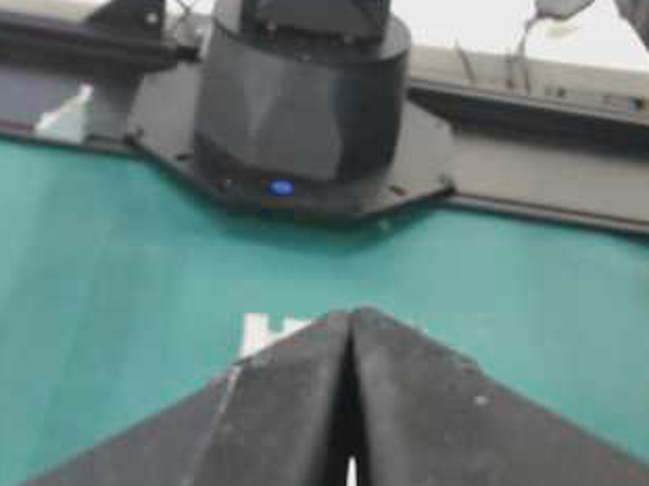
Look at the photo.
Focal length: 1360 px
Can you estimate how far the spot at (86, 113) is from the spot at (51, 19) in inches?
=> 5.3 inches.
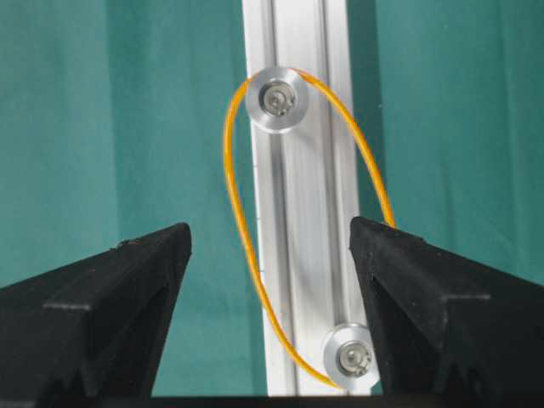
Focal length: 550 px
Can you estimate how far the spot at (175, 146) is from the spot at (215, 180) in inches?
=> 1.3 inches.
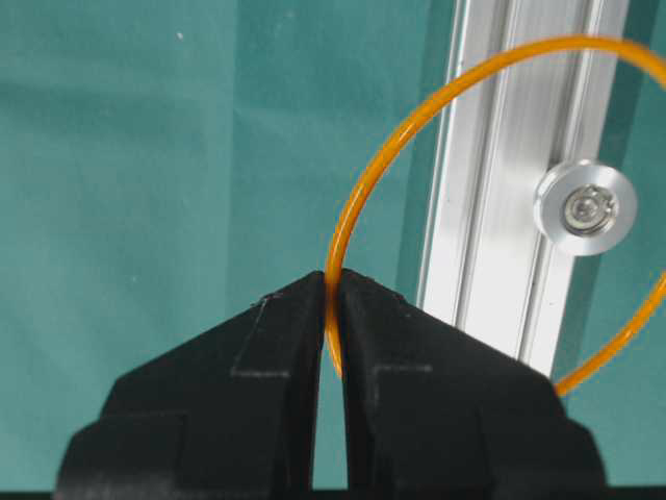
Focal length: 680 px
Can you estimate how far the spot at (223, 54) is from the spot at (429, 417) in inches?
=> 9.3 inches.
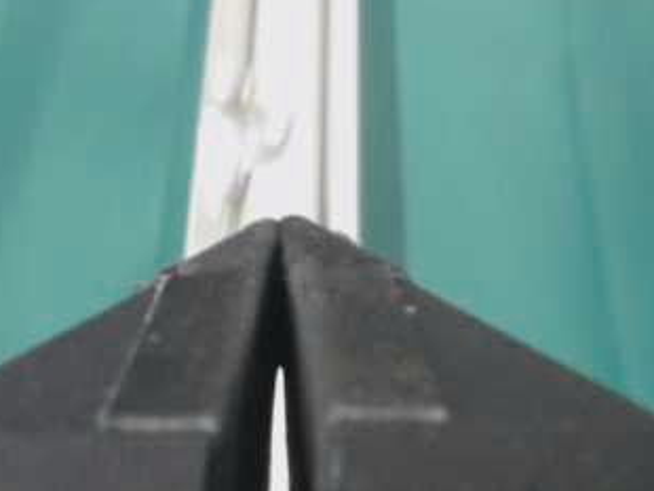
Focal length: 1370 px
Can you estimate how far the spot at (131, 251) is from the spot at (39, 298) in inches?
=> 1.5 inches.
